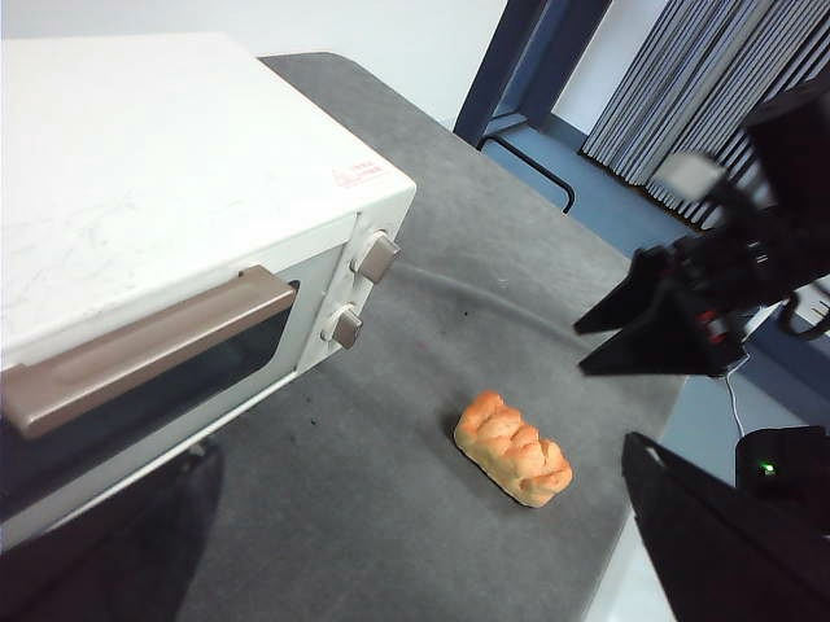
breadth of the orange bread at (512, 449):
2.3 inches
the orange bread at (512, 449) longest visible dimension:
4.0 inches
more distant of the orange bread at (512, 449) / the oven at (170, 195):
the orange bread
